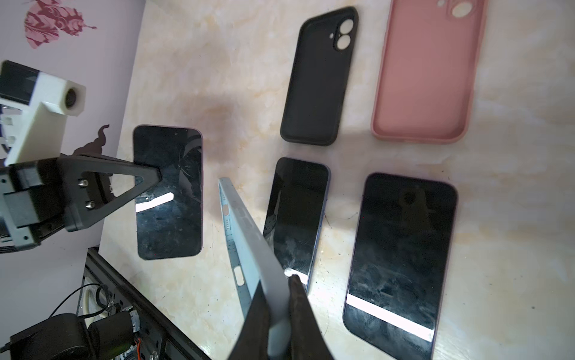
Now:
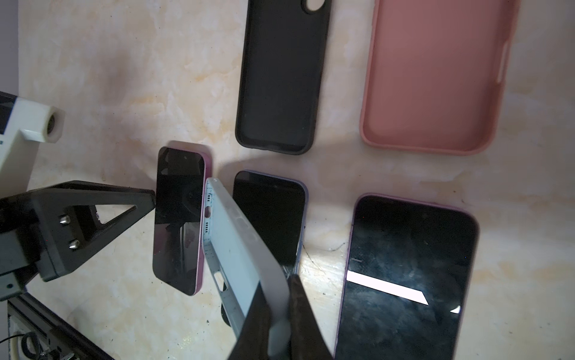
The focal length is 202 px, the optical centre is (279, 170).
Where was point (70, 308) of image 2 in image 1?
[135, 271]
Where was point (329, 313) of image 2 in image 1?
[342, 269]
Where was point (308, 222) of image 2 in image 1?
[329, 197]
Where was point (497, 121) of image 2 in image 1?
[472, 119]
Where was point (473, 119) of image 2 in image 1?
[454, 118]
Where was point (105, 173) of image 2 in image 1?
hidden
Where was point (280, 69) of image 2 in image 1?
[315, 87]
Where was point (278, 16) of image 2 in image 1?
[316, 53]
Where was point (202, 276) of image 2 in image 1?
hidden
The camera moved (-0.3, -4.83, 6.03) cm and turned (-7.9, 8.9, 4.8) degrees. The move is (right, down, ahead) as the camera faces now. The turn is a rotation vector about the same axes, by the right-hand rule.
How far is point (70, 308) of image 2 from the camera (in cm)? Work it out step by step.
Same point in image 1: (135, 271)
Lens distortion: small, but non-square pixels can throw off triangulation
Estimated depth ≈ 33.5 cm
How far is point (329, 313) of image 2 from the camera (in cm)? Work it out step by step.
Same point in image 1: (342, 269)
Lens distortion: small, but non-square pixels can throw off triangulation
Estimated depth ≈ 16.6 cm
